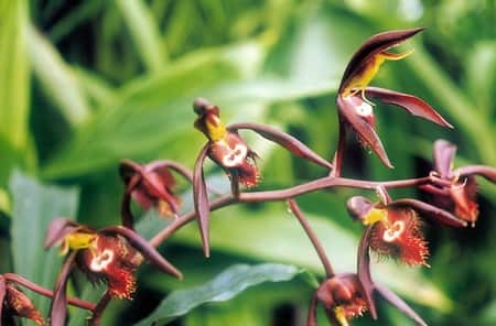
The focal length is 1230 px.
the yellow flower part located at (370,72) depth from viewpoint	0.26 m
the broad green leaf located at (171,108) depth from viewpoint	0.48 m
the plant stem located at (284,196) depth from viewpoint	0.28 m
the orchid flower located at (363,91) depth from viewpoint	0.27 m
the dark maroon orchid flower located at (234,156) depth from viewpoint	0.26 m
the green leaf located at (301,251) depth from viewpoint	0.48 m
